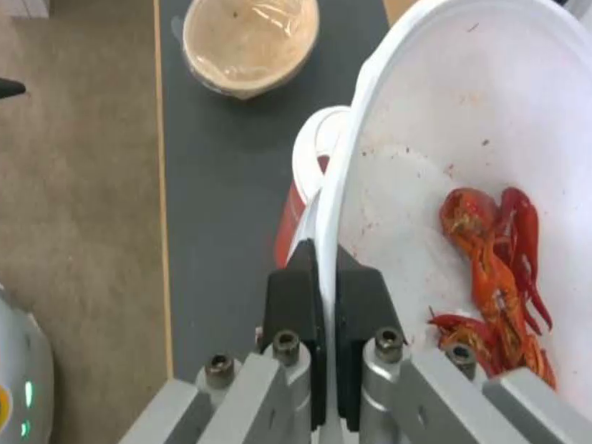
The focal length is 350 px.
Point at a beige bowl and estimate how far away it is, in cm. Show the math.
Location: (250, 31)
Endpoints: (183, 35), (317, 35)
Span in pixels = 317 - 183 = 134 px
True span ≈ 18.3 cm
Distance = focal length · true span / span in pixels = 350 · 18.3 / 134 = 47.8 cm
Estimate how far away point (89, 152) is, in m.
1.24
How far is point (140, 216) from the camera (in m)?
1.23
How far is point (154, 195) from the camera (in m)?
1.26
